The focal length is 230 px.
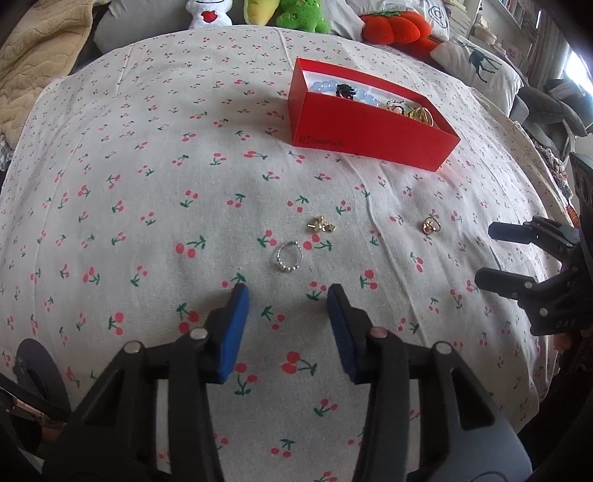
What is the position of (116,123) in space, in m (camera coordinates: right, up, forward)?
(-0.198, 0.129, 0.187)

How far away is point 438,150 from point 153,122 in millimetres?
302

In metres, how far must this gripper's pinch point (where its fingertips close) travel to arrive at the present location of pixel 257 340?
0.034

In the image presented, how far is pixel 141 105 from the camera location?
0.676ft

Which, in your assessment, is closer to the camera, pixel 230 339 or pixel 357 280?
pixel 230 339

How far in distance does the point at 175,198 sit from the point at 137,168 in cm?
5.3

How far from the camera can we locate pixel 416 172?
8.12 inches

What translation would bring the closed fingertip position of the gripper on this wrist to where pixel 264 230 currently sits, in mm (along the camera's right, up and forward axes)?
(-13, 37, 10)

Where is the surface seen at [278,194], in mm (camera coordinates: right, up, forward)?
(-6, 27, 155)

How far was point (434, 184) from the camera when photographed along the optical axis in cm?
20.1

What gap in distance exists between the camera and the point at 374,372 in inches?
2.42

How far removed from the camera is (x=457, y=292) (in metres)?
0.135

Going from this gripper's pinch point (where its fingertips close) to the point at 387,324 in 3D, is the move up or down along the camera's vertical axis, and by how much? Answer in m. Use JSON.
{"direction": "down", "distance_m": 0.019}

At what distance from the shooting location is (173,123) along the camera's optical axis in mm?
187

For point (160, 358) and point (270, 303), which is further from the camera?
point (270, 303)

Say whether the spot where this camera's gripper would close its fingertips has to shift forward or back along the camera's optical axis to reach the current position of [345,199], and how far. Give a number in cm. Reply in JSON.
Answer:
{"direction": "forward", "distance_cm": 3.4}

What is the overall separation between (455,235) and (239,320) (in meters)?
0.198

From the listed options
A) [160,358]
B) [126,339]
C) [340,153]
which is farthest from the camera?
[340,153]

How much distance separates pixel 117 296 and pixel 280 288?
0.100 meters

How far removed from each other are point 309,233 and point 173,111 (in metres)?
0.200

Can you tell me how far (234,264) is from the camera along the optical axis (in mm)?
127

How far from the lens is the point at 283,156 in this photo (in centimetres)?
17.7

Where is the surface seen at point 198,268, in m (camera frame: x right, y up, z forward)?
(-0.050, -0.020, 0.122)

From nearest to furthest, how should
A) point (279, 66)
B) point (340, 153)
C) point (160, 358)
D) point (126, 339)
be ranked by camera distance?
1. point (160, 358)
2. point (126, 339)
3. point (340, 153)
4. point (279, 66)

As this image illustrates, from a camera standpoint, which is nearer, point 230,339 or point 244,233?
point 230,339

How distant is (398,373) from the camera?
54mm
